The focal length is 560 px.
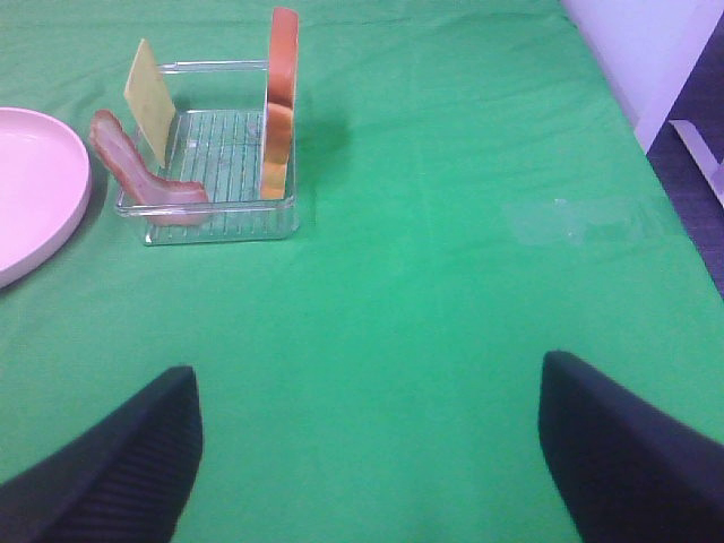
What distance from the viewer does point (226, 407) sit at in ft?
1.205

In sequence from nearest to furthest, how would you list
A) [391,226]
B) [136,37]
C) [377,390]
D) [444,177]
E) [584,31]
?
[377,390], [391,226], [444,177], [136,37], [584,31]

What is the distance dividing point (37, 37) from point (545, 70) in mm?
561

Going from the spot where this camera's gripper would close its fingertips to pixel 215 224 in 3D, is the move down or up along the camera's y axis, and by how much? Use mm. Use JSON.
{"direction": "up", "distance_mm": 53}

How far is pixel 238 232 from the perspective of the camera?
0.455 m

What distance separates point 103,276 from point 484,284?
0.290 metres

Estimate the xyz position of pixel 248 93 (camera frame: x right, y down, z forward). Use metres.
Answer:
(-0.116, -0.162, 0.582)

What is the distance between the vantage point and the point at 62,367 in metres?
0.383

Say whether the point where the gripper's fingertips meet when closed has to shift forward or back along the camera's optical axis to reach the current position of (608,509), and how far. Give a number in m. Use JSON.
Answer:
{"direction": "back", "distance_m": 0.027}

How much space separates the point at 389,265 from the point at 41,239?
274 mm

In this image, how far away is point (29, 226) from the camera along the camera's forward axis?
0.457 m

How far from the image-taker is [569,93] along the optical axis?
59.2 centimetres

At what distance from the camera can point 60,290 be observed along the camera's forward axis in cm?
42.3

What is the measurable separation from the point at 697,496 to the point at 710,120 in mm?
1928

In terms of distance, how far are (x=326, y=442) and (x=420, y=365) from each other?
8.2cm

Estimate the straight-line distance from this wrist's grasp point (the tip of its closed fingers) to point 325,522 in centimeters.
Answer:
24.0

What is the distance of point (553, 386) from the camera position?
0.368ft

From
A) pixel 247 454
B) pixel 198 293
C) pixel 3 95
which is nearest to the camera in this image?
pixel 247 454

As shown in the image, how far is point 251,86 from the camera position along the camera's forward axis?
589mm

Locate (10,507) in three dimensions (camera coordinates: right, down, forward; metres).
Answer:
(-0.043, 0.031, 0.069)

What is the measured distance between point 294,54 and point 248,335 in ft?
0.669

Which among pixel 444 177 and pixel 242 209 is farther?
pixel 444 177

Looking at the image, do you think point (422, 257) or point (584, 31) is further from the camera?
point (584, 31)

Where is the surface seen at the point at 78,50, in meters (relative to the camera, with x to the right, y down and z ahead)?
(-0.308, -0.219, 0.621)

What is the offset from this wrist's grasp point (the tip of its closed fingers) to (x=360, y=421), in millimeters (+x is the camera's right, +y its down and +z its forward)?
(-1, 77, 242)

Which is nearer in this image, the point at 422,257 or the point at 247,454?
the point at 247,454

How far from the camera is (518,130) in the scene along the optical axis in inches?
21.73
